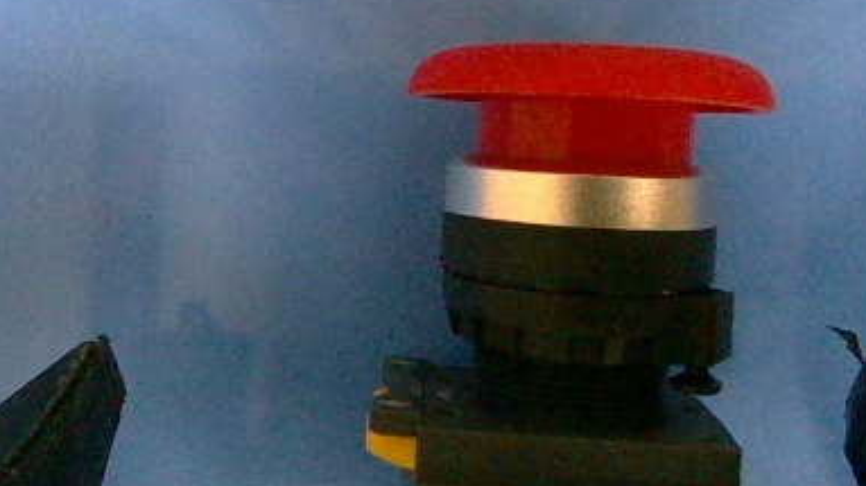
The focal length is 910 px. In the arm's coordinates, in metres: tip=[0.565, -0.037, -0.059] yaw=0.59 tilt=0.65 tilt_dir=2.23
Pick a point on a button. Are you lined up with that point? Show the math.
Button: pixel (584, 374)
Going straight down, the gripper lands at: (469, 350)
Error right in the image ≈ 0.010 m
Error up in the image ≈ -0.001 m
Image right, in the arm's axes = (cos(yaw), sin(yaw)) = (cos(0.59), sin(0.59)) = (0.831, 0.556)
Image up, in the arm's axes = (-sin(yaw), cos(yaw)) = (-0.556, 0.831)
Move = error right × image right + error up × image up = 0.010 × (0.831, 0.556) + (-0.001) × (-0.556, 0.831) = (0.009, 0.005) m
New position = tip + move = (0.565, -0.037) + (0.009, 0.005) = (0.574, -0.032) m
Length of the move = √(0.009² + 0.005²) = 0.010 m
Lined up (within 0.02 m)? 0.010 < 0.02, so yes
